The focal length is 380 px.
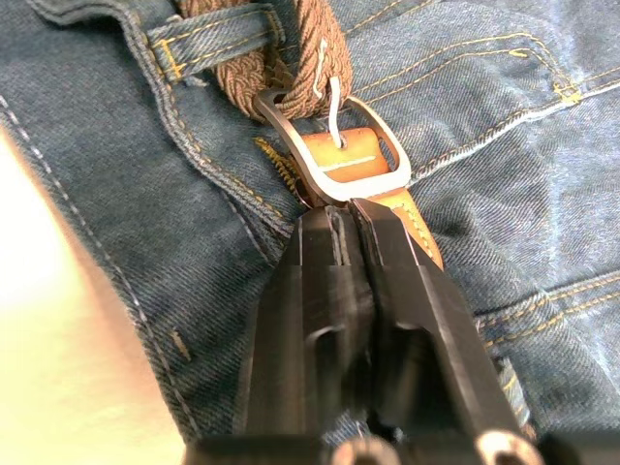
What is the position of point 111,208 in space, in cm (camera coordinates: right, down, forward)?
(-4.8, -0.6, 9.3)

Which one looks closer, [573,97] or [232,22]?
[232,22]

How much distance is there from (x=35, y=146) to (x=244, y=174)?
52 mm

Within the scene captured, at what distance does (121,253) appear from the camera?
8.9 cm

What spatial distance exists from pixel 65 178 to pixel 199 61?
0.147 feet

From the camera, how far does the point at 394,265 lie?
0.067 meters

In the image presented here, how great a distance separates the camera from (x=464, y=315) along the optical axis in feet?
0.202

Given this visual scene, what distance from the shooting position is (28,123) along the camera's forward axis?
0.094m

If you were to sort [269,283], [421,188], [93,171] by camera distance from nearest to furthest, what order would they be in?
[269,283] < [93,171] < [421,188]

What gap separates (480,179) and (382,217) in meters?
0.058

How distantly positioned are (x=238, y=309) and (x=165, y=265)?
0.020 m

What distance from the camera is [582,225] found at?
0.461 ft

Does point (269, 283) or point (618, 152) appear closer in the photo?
point (269, 283)

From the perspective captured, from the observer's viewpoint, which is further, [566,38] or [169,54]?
[566,38]

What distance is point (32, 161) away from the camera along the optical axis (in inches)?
3.69

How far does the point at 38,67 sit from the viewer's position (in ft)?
0.319

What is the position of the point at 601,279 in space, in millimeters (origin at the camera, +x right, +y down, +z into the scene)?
(105, 17, 135)

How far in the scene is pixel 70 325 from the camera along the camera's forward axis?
0.294 feet

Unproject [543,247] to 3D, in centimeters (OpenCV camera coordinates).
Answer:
(7.7, 0.5, 12.4)

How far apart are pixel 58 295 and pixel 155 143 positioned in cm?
4.4

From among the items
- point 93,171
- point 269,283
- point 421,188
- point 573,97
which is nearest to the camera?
point 269,283

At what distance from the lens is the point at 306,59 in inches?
3.74
